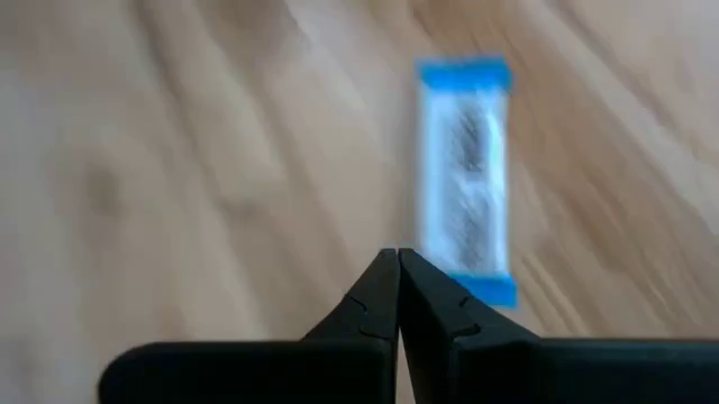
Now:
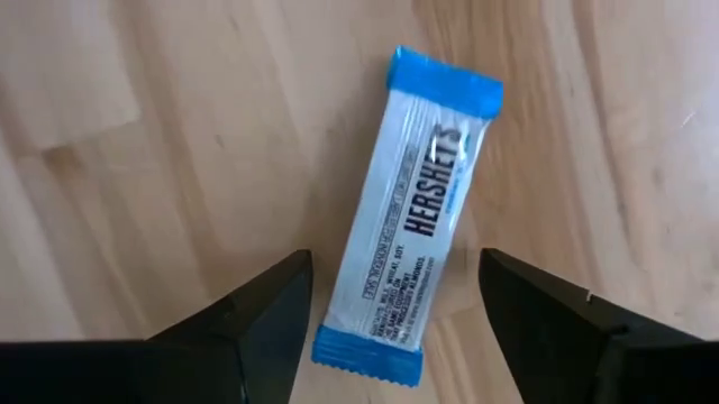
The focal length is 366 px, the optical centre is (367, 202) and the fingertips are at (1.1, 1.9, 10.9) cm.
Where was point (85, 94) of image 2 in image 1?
[247, 161]
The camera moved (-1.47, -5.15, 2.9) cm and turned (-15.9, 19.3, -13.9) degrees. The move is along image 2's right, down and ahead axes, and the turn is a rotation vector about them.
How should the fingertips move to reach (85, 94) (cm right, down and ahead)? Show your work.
In image 1: (247, 161)
Lens distortion: small
Without the rotation = (247, 161) rotated by (15.9, -19.3, 13.9) degrees = (99, -24)
Shift in y = -24 - 94 = -118 px
Pixels from centre = -24 - 202 = -226 px
Depth = (focal length × move down - pixels from centre × move ahead) / shift = (366 × (-5.15) - (-226) × 2.9) / (-118) = (-1884.9 - (-655.4)) / (-118) = -1229.5 / (-118) = 10.4 cm
Right of the camera = (x - centre x) × depth / focal length = (85 - 367) × 10.4 / 366 = -8.0 cm
Down from the camera = (y - centre y) × depth / focal length = (94 - 202) × 10.4 / 366 = -3.1 cm
From the fingertips = (right, down, depth) - fingertips = (-8.0, -3.1, 10.4) - (1.1, 1.9, 10.9) = (-9.1, -5.0, -0.5) cm
Between the fingers? no
